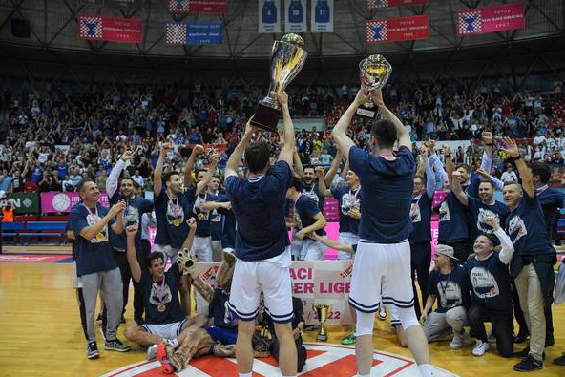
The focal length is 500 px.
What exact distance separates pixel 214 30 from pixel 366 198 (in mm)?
18160

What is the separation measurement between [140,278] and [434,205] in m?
10.3

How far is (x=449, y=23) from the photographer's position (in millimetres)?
22992

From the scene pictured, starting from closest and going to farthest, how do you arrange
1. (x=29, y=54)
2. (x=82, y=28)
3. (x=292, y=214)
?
1. (x=292, y=214)
2. (x=82, y=28)
3. (x=29, y=54)

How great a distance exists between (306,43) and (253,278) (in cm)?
2197

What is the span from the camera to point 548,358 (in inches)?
209

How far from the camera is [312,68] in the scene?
26205mm

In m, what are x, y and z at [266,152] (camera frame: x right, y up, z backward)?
(-0.12, 0.28, -3.84)

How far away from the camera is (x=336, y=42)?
79.7 feet

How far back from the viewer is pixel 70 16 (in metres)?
23.2

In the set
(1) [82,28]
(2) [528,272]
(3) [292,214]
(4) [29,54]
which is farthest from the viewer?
(4) [29,54]

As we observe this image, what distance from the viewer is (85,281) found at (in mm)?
5313

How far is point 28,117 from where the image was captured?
76.3ft

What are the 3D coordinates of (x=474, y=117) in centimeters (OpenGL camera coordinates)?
(845, 310, -2214)

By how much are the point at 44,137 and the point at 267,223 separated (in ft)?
67.1

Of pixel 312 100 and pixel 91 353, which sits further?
pixel 312 100

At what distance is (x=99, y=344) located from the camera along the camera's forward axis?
19.4 feet

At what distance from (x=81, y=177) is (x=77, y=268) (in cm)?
1190

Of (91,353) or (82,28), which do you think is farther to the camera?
(82,28)

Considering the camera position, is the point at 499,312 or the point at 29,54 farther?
the point at 29,54

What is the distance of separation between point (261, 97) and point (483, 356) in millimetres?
21573

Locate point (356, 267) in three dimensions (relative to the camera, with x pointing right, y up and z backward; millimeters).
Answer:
(583, -625, -3954)

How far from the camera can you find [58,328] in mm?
6502
